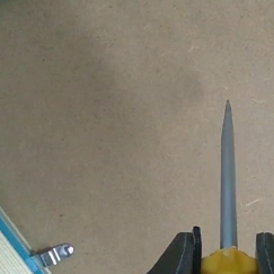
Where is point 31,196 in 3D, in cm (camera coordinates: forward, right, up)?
(25.0, -5.0, -3.0)

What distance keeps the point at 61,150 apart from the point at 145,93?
0.049m

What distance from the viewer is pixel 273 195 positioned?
24.5 centimetres

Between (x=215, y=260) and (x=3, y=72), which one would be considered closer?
(x=215, y=260)

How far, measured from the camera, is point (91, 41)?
0.241m

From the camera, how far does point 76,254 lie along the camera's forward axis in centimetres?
25.4

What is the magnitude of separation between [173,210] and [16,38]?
4.30 inches

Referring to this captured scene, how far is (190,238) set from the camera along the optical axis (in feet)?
0.432

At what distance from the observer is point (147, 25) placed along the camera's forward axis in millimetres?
240

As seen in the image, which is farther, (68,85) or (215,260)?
(68,85)

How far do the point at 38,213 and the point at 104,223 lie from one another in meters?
0.032

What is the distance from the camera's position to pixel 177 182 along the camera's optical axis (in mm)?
246

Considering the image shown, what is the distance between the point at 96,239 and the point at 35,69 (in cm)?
8.8

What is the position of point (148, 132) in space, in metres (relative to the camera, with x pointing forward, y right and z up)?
(0.244, 0.007, 0.002)

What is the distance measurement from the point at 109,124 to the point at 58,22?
5.2cm

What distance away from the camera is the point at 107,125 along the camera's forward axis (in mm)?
245

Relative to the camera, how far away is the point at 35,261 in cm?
25.6

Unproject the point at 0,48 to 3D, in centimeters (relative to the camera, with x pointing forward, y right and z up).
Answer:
(24.1, -6.0, 3.9)

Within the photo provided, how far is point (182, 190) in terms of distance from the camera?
0.808 ft

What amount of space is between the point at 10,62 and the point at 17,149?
40 millimetres

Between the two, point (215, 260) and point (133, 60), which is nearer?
point (215, 260)
